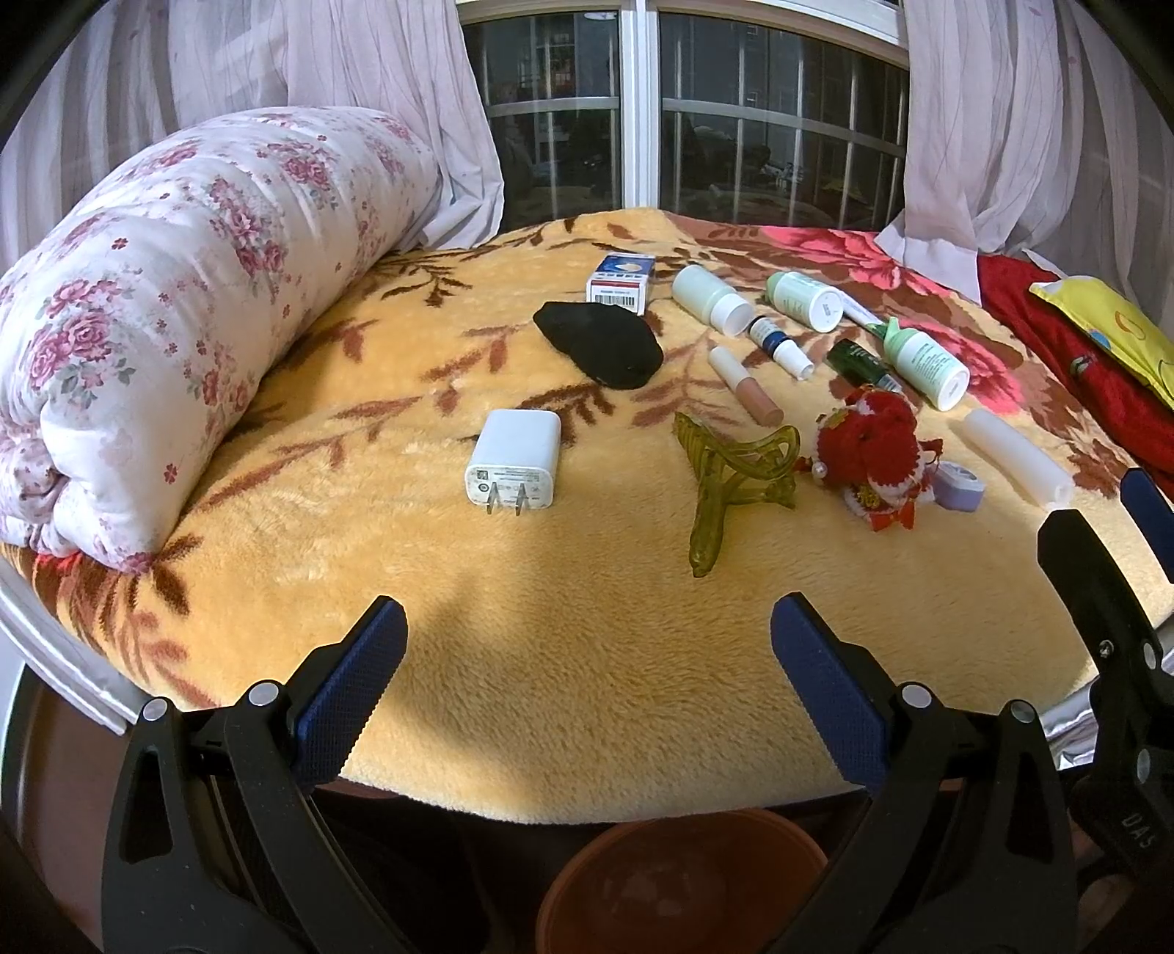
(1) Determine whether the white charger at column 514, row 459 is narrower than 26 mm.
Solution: No
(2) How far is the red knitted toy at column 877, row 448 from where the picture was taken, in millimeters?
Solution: 164 mm
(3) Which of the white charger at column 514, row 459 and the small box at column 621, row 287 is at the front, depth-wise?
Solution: The white charger
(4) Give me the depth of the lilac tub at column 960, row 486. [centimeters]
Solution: 17.8 cm
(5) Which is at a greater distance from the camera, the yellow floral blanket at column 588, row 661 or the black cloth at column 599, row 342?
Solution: The black cloth
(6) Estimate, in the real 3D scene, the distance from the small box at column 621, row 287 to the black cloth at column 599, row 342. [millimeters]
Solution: 105 mm
